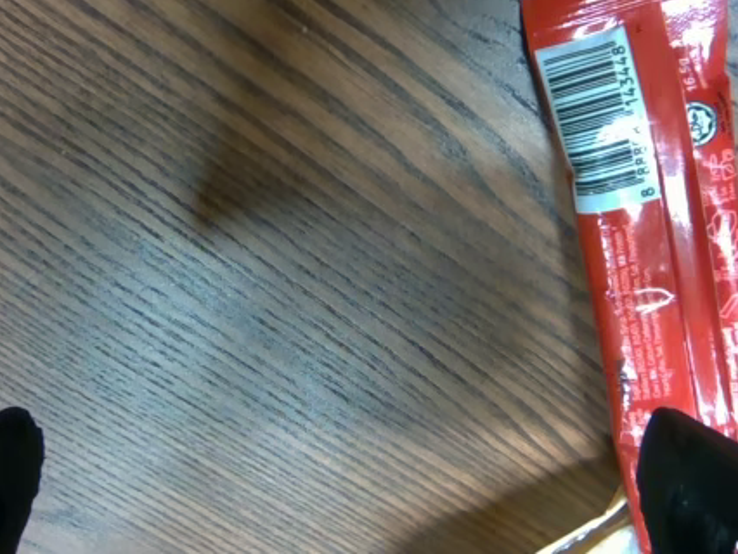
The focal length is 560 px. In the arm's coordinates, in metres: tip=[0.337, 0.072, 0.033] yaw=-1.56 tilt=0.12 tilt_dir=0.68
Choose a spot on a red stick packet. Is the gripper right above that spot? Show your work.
Red stick packet: pixel (627, 32)
Spot straight below the gripper: (340, 326)
Offset right in the image ≈ 0.052 m
Offset up in the image ≈ 0.065 m
Image right, in the arm's axes = (cos(yaw), sin(yaw)) = (cos(-1.56), sin(-1.56)) = (0.011, -1.000)
Image up, in the arm's axes = (-sin(yaw), cos(yaw)) = (1.000, 0.011)
Move = offset right × image right + offset up × image up = 0.052 × (0.011, -1.000) + 0.065 × (1.000, 0.011) = (0.066, -0.051) m
Goal = tip + move = (0.337, 0.072) + (0.066, -0.051) = (0.403, 0.021) m
Length of the move = √(0.066² + (-0.051)²) = 0.083 m
Lined up (within 0.02 m)? 0.083 ≥ 0.02, so no
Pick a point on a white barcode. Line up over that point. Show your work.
White barcode: pixel (589, 75)
Spot straight below the gripper: (340, 326)
Offset right in the image ≈ 0.046 m
Offset up in the image ≈ 0.059 m
Image right, in the arm's axes = (cos(yaw), sin(yaw)) = (cos(-1.56), sin(-1.56)) = (0.011, -1.000)
Image up, in the arm's axes = (-sin(yaw), cos(yaw)) = (1.000, 0.011)
Move = offset right × image right + offset up × image up = 0.046 × (0.011, -1.000) + 0.059 × (1.000, 0.011) = (0.060, -0.045) m
Goal = tip + move = (0.337, 0.072) + (0.060, -0.045) = (0.397, 0.027) m
Length of the move = √(0.060² + (-0.045)²) = 0.075 m
Lined up before moving (within 0.02 m)? 0.075 ≥ 0.02, so no
